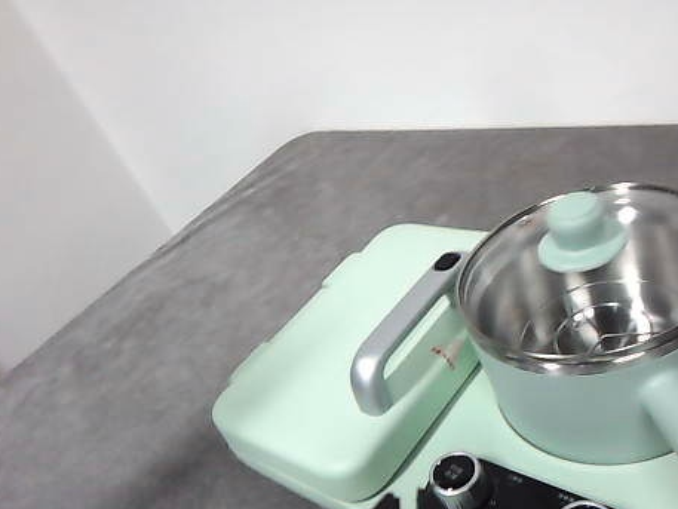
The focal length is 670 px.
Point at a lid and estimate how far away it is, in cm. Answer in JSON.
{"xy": [536, 300], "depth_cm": 42.4}
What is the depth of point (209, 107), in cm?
124.8
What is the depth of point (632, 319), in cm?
40.6
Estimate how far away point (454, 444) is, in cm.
44.6
